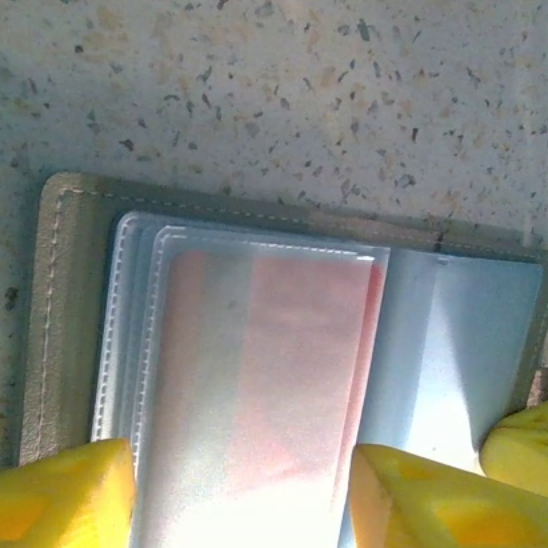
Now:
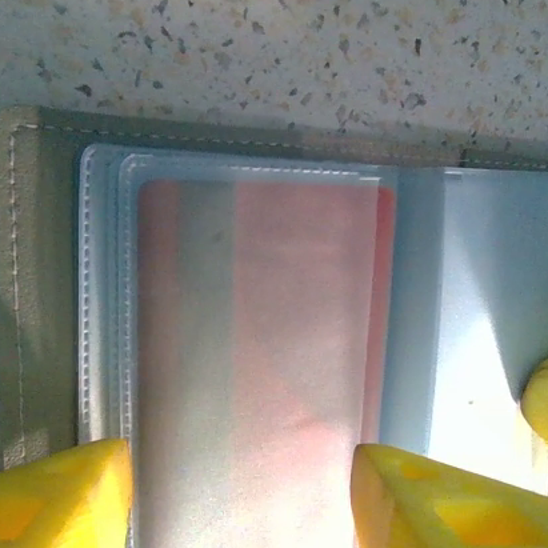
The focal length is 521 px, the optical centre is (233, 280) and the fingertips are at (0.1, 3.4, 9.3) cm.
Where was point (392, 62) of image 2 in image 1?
[392, 145]
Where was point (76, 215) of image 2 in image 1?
[108, 274]
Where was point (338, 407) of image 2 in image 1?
[318, 460]
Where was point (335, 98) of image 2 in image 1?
[342, 172]
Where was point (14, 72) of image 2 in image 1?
[66, 122]
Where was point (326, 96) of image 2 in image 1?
[334, 170]
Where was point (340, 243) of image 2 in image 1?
[335, 314]
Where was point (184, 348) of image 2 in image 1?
[192, 403]
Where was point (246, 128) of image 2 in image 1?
[263, 201]
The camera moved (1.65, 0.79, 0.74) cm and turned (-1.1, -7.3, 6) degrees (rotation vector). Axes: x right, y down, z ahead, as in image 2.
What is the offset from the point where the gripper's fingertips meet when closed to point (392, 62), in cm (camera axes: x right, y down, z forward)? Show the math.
Same point in image 1: (392, 145)
Lens distortion: small
With the camera's turn undone = (392, 145) rotated by (1.1, 7.3, -6) degrees = (452, 107)
Disparity in x = 452 - 392 = 60 px
Pixels from centre = 452 - 233 = 219 px
Depth = (focal length * move right - pixels from centre * move ahead) / disparity = (521 * 1.65 - 219 * 0.74) / 60 = (859.65 - 162.06) / 60 = 697.59 / 60 = 11.6 cm
Right of the camera = (x - centre x) * depth / focal length = (392 - 233) * 11.6 / 521 = 3.5 cm
Down from the camera = (y - centre y) * depth / focal length = (62 - 280) * 11.6 / 521 = -4.9 cm
From the fingertips = (right, down, depth) - fingertips = (3.5, -4.9, 11.6) - (0.1, 3.4, 9.3) = (3.4, -8.3, 2.3) cm
Between the fingers? no
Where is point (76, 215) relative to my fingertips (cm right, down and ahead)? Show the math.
Same point in image 1: (108, 274)
Lens distortion: small
With the camera's turn undone = (108, 274) rotated by (1.1, 7.3, -6) degrees = (176, 274)
Disparity in x = 176 - 76 = 100 px
Pixels from centre = 176 - 233 = -57 px
Depth = (focal length * move right - pixels from centre * move ahead) / disparity = (521 * 1.65 - (-57) * 0.74) / 100 = (859.65 - (-42.18)) / 100 = 901.83 / 100 = 9.0 cm
Right of the camera = (x - centre x) * depth / focal length = (76 - 233) * 9.0 / 521 = -2.7 cm
Down from the camera = (y - centre y) * depth / focal length = (215 - 280) * 9.0 / 521 = -1.1 cm
From the fingertips = (right, down, depth) - fingertips = (-2.7, -1.1, 9.0) - (0.1, 3.4, 9.3) = (-2.8, -4.5, -0.3) cm
Between the fingers? no
